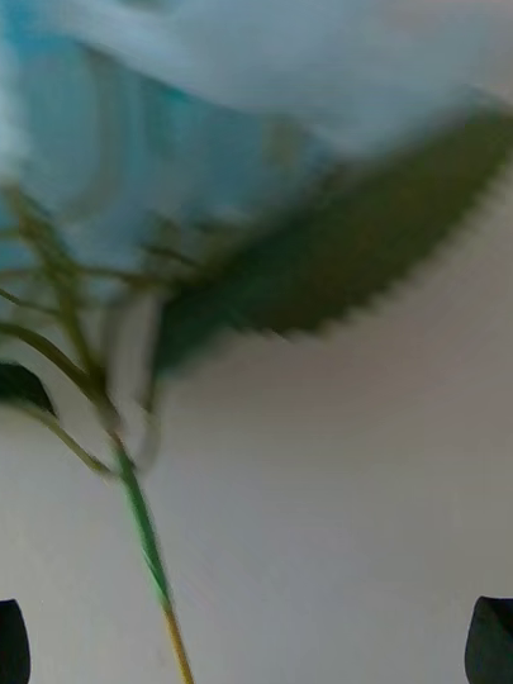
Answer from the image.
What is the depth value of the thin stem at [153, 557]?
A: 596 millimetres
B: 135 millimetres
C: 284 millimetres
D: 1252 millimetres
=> B
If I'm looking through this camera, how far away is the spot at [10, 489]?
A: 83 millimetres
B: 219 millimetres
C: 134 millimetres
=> C
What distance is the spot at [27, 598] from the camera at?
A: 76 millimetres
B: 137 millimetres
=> B
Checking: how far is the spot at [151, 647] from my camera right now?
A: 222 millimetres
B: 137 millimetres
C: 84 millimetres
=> B
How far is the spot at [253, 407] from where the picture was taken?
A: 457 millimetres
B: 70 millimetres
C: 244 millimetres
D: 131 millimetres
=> D
